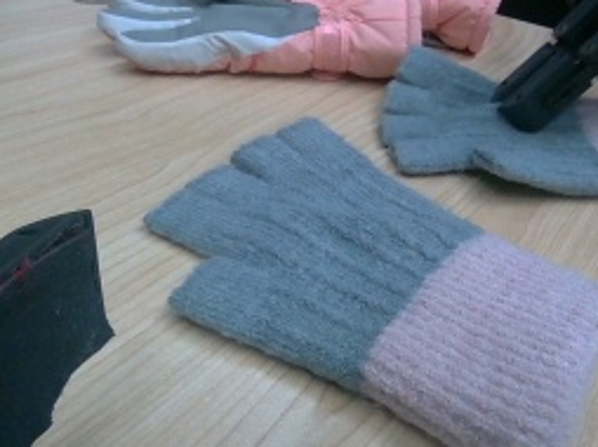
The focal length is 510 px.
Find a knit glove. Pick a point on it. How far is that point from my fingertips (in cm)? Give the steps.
Where the fingertips would meet: pixel (347, 248), depth ~ 11.4 cm
Knit glove: pixel (349, 278), depth ~ 17.0 cm
Ahead = object depth - fingertip depth = 17.0 - 11.4 = 5.6 cm
Right of the fingertips ~ 0.6 cm
Down from the fingertips ~ 1.4 cm
Distance = sqrt(ahead**2 + right**2 + down**2) = sqrt(5.6**2 + 0.6**2 + 1.4**2) = 5.8 cm
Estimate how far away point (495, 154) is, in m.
0.239
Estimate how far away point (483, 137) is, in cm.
25.7
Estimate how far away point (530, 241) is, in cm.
20.9
